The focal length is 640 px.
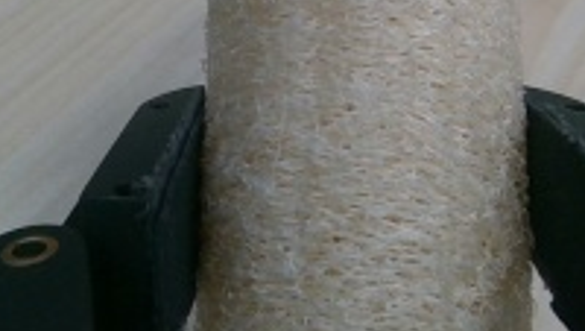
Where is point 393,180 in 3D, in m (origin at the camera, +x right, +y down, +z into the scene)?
(0.012, 0.002, 0.076)

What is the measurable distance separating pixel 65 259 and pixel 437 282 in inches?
1.62

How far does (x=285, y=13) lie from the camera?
81 mm

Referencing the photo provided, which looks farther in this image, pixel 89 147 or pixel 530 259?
pixel 89 147

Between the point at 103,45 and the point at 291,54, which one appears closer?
the point at 291,54

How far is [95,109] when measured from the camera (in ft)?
0.540

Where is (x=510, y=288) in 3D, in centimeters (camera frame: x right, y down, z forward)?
(2.7, 1.5, 8.1)

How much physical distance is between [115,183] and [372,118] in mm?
31

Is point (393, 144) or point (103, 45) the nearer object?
point (393, 144)

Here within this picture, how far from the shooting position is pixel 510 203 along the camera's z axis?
3.32 inches

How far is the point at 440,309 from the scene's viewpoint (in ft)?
0.245

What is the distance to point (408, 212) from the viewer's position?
0.248 ft

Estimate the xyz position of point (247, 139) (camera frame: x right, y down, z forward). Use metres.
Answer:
(-0.006, -0.004, 0.082)

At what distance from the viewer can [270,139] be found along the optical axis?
0.080 m

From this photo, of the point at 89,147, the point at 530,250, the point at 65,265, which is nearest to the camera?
the point at 65,265

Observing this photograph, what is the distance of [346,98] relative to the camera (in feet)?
0.255

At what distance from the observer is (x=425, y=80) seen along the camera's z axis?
3.10 inches

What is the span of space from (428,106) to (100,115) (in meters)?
0.108

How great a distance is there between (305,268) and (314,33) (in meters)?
0.029

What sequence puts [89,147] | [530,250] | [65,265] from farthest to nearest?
[89,147], [530,250], [65,265]

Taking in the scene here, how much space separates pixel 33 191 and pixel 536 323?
4.81 inches

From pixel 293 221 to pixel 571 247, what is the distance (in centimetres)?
3.5

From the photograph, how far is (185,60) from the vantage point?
6.62 inches
